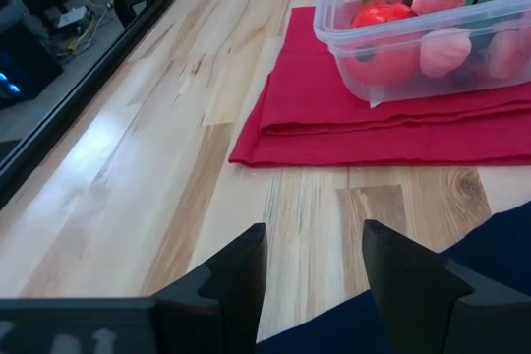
(1) Do you need to move left to be aligned with the tupperware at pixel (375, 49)? (yes/no)
Solution: No.
(2) Depth of the tupperware from the viewer? A rough figure will do.
Solution: 8 inches.
